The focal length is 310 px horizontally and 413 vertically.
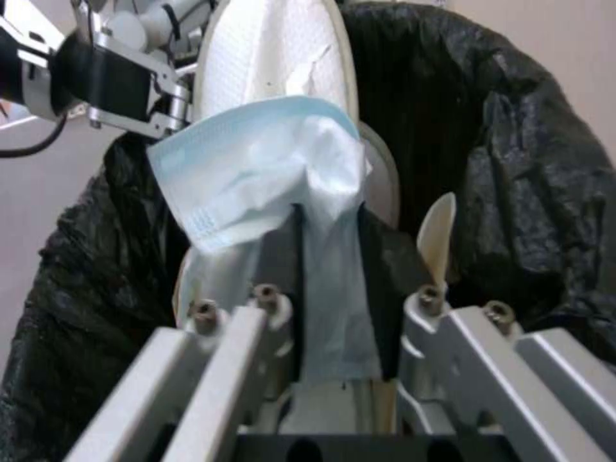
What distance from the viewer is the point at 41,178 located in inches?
23.00

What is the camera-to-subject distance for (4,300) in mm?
626

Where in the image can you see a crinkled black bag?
(513,148)

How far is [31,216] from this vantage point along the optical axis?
0.600 meters

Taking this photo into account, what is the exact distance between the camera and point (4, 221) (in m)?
0.586

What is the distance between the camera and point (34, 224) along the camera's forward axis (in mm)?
607

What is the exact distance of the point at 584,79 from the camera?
56.2cm

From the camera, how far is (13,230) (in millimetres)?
595

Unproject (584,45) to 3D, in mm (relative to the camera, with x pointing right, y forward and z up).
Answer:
(480, 548, 246)

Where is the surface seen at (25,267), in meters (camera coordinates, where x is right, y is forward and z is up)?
(-0.571, 0.625, -0.053)

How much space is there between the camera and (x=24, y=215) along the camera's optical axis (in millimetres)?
594

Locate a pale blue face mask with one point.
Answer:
(257, 172)
